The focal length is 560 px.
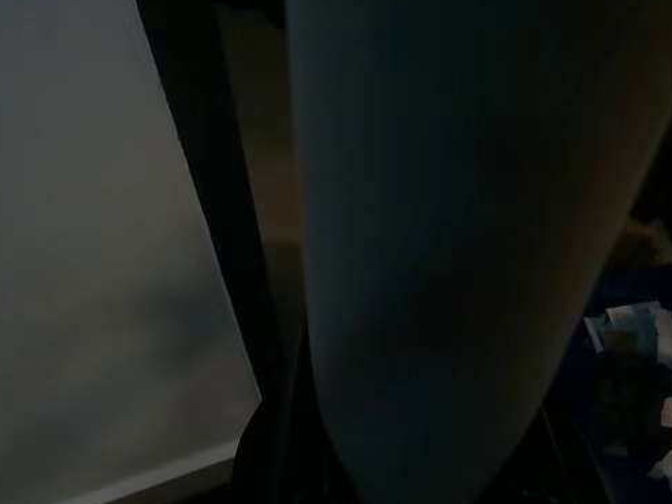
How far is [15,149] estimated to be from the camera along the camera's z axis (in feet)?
0.991

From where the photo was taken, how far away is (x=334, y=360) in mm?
61

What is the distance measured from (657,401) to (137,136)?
1.908 feet

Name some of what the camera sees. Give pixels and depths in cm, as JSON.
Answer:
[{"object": "grey handle", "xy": [474, 215], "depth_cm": 4.9}]

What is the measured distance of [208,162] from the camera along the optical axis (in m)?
0.332

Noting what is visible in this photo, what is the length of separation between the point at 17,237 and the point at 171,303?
0.409 ft

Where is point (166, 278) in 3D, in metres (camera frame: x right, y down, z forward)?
(-0.124, 0.020, 0.415)

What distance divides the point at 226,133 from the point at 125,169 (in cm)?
6.4

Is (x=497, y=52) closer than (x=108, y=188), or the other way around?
(x=497, y=52)

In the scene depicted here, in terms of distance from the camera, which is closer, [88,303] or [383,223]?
[383,223]

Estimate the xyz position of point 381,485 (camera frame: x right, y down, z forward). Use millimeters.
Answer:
(5, 28, 65)

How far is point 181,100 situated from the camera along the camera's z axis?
29.8 centimetres

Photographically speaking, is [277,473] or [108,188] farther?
[108,188]

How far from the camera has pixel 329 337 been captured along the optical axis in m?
0.061

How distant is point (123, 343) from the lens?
0.458 m

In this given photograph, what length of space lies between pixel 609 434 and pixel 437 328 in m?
0.665

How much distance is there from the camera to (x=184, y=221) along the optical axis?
0.376 meters

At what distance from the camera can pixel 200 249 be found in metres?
0.402
